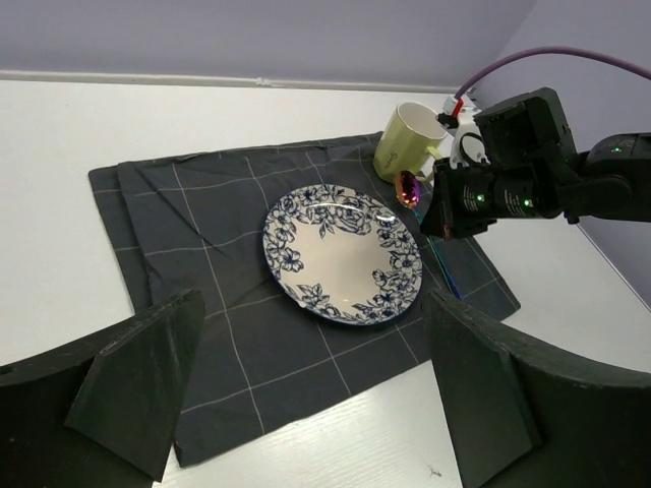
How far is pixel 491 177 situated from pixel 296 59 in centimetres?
45.5

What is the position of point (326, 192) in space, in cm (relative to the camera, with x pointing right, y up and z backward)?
(-0.3, 8.0, -56.0)

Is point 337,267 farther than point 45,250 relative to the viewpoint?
Yes

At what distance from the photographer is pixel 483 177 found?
42.9cm

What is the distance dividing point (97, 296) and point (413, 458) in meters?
0.360

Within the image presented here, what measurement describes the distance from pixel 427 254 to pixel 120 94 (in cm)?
49.8

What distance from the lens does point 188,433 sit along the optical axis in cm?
34.9

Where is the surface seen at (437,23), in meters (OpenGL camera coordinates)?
(0.212, 0.438, -0.765)

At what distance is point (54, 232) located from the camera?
1.370ft

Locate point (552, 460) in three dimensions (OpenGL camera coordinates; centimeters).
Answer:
(3.9, -3.6, -6.8)

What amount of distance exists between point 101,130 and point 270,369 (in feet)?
1.256

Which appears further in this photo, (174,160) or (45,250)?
(174,160)

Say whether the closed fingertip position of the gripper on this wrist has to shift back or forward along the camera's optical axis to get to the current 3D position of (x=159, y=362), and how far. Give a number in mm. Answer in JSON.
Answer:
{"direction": "back", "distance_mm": 38}

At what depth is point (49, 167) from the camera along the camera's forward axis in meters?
0.461

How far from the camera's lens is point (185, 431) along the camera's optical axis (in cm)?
34.9

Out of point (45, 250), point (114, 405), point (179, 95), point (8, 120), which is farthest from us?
point (179, 95)

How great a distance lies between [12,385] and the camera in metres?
0.061

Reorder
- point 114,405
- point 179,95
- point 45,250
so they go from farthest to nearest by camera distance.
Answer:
point 179,95 > point 45,250 > point 114,405

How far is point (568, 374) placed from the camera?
0.217 feet

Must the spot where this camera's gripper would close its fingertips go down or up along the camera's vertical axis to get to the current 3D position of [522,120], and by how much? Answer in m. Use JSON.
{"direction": "up", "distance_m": 0.134}

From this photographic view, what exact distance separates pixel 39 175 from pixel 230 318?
0.912ft

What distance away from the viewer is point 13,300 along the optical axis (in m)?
0.365

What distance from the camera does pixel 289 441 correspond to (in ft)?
1.236

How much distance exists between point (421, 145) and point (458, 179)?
12.0 centimetres

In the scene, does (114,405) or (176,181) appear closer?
(114,405)

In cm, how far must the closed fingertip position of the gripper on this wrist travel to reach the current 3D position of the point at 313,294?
32.1

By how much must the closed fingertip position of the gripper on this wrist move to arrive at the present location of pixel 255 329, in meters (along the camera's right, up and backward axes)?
(-0.072, -0.069, -0.276)
